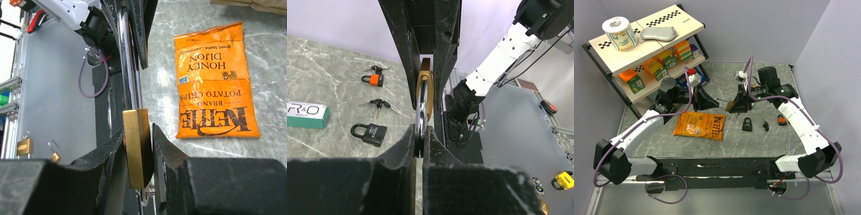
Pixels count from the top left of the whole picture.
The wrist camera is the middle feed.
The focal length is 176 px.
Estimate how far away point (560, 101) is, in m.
1.094
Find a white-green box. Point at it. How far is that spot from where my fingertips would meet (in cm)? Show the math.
Where the fingertips would meet: pixel (422, 129), depth ≈ 14.9 cm
White-green box: pixel (305, 113), depth ≈ 41.1 cm
Forward = object depth - fingertip depth = 41.1 - 14.9 = 26.2 cm
Right of the fingertips ≈ -29.0 cm
Down from the fingertips ≈ -0.5 cm
Straight-line distance = √(forward² + right² + down²) = √(26.2² + (-29.0)² + (-0.5)²) = 39.1 cm
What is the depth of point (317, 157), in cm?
40.0
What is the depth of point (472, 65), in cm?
80.6
